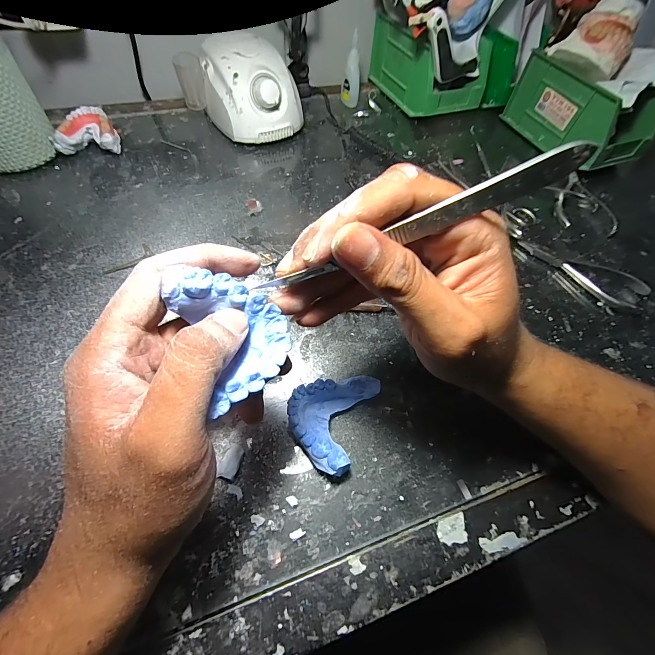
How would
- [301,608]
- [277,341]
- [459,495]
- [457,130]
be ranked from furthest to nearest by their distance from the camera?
1. [457,130]
2. [459,495]
3. [301,608]
4. [277,341]

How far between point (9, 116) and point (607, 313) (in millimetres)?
617

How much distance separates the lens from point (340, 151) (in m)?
0.427

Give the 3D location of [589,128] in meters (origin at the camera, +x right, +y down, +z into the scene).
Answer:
(0.326, -0.248, 0.399)

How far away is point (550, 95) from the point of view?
0.431 metres

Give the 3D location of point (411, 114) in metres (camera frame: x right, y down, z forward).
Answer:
(0.125, -0.319, 0.480)

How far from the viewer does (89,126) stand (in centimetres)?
37.9

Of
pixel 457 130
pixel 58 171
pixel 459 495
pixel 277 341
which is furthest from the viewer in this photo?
pixel 457 130

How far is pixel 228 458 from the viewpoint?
0.695 ft

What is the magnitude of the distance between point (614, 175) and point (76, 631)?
0.695 m

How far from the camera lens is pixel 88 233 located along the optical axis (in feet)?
1.041

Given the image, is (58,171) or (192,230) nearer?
(192,230)

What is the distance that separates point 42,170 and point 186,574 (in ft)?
1.448

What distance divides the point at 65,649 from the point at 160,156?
44.1 cm

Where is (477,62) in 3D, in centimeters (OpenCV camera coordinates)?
(20.9, -36.9, 44.5)

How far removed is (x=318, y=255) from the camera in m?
0.127

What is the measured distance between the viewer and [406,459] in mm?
226

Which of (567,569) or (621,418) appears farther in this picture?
(567,569)

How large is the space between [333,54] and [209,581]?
671 mm

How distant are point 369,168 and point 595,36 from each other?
303 millimetres

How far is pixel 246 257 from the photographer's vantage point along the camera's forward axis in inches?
6.12

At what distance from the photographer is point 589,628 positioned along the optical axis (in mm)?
765

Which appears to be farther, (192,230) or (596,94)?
(596,94)
